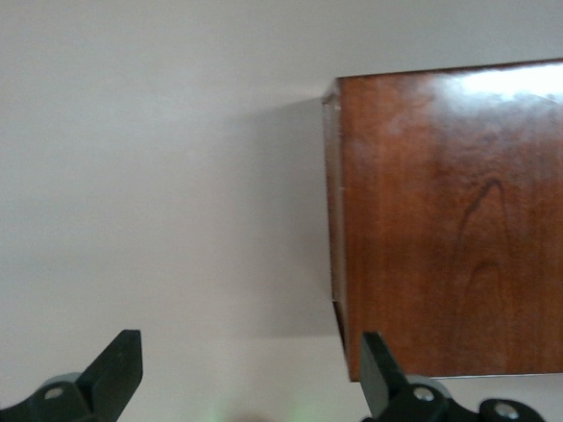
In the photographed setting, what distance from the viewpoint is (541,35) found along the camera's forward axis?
54.8 cm

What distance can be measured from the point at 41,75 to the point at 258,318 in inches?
21.26

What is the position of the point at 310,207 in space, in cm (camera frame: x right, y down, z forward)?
(4.8, -0.6, 61.3)

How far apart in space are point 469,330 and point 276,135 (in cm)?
37.7

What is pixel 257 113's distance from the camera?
0.586 m

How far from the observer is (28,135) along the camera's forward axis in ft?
1.989

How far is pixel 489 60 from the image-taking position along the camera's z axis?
55.7 cm

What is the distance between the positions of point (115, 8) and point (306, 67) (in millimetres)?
308

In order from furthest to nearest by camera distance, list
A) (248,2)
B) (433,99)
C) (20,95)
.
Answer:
(20,95) > (248,2) > (433,99)

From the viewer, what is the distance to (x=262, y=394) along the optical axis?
69.0cm

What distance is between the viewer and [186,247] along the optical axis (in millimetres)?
636

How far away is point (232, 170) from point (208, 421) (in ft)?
1.588

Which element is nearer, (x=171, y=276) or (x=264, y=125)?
(x=264, y=125)

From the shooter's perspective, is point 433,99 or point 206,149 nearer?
point 433,99

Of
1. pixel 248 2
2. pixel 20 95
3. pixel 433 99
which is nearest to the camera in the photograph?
pixel 433 99

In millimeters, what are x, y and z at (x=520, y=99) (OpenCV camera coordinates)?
(236, -110, 369)

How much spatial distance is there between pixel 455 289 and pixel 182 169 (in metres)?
0.435

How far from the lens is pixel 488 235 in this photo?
398 mm

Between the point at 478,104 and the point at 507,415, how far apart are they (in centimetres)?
34.7

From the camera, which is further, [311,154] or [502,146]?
[311,154]

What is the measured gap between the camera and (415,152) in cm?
38.3

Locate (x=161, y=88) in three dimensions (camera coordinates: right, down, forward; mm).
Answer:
(-190, -193, 584)

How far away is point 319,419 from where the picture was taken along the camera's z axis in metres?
0.697
